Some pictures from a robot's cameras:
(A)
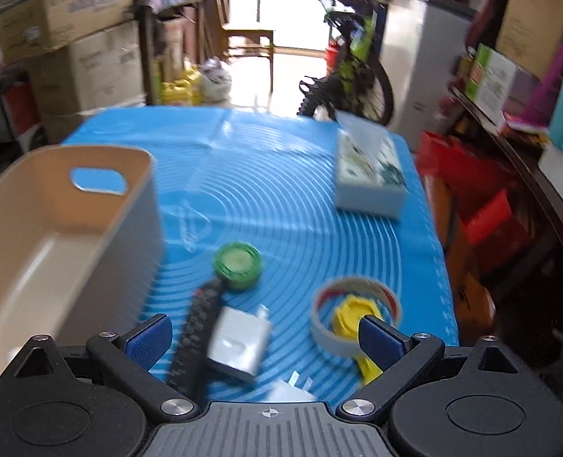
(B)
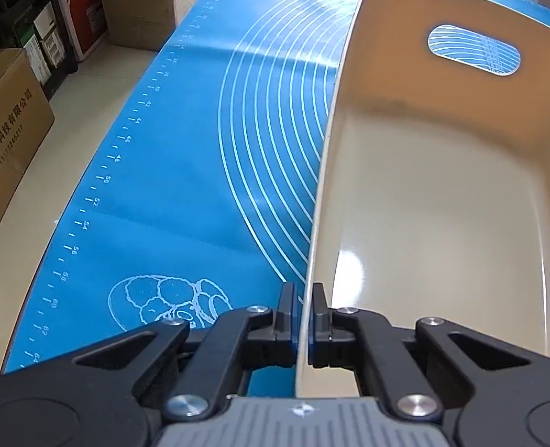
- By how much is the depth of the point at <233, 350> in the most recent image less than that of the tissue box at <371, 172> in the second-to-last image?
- 28.8 centimeters
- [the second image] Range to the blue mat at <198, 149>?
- approx. 28.6 centimeters
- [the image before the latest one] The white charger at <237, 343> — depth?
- approx. 23.1 centimeters
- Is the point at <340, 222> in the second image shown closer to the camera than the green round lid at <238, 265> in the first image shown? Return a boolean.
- true
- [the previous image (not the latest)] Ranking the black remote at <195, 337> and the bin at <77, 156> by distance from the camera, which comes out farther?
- the bin
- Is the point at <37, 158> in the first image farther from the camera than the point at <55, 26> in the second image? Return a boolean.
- false
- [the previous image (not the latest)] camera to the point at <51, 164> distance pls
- approx. 27.9 centimeters
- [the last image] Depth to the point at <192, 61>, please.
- approx. 33.5 centimeters
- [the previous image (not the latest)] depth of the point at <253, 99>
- approx. 178.2 centimeters
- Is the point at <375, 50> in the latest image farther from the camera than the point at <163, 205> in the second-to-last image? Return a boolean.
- false
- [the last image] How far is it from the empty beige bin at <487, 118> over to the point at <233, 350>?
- approx. 31.2 centimeters
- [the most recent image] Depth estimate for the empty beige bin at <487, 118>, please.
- approx. 29.5 centimeters
